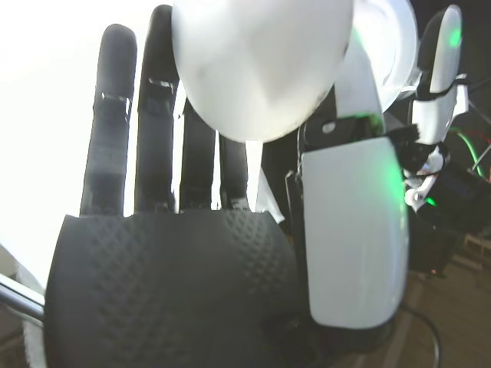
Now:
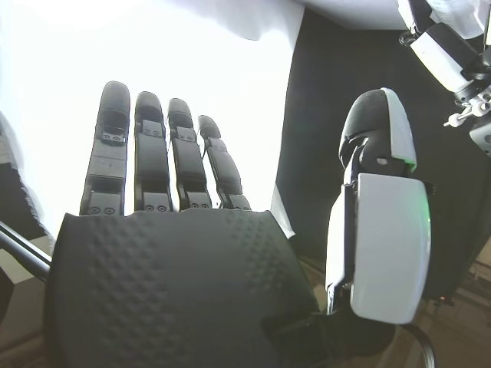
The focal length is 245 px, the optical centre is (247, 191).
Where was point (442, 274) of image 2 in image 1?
[433, 248]
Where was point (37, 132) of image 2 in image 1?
out of view
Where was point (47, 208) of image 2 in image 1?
[2, 227]
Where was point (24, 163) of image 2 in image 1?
out of view
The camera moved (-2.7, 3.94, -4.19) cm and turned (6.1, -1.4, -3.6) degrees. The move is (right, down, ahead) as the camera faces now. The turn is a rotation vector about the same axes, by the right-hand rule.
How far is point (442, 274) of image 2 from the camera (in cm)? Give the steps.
Same point in image 1: (433, 248)
Lens distortion: too large to triangulate
Depth by eye ≈ 88.0 cm
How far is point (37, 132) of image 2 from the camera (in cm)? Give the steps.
Same point in image 1: out of view, so can't triangulate
Depth by eye ≈ 33.4 cm
